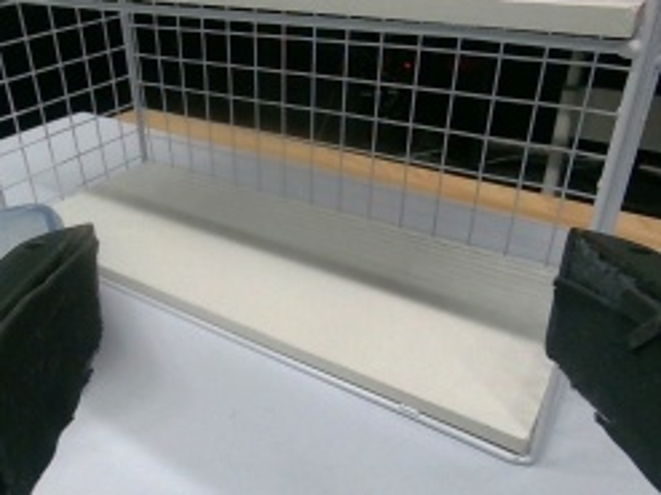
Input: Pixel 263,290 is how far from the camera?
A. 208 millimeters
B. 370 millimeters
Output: B
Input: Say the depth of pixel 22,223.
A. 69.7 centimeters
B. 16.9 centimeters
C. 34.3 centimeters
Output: C
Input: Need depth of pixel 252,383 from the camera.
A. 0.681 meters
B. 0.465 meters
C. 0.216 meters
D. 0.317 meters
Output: D
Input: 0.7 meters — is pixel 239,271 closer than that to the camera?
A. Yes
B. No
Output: A
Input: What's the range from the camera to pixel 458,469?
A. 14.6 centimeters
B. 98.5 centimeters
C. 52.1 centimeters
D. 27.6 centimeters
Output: D
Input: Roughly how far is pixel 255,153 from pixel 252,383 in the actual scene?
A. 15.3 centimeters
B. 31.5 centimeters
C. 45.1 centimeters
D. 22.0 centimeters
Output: B
